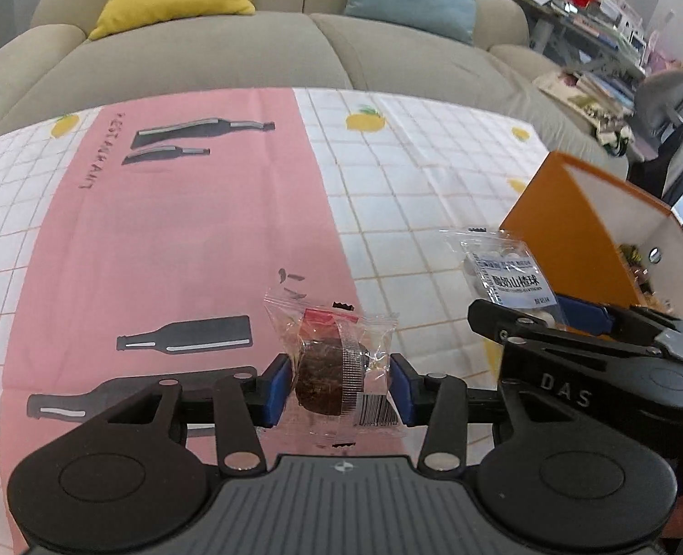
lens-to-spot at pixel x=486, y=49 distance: 106.3 cm
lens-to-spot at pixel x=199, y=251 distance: 25.5 cm
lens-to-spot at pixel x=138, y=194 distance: 27.7 cm
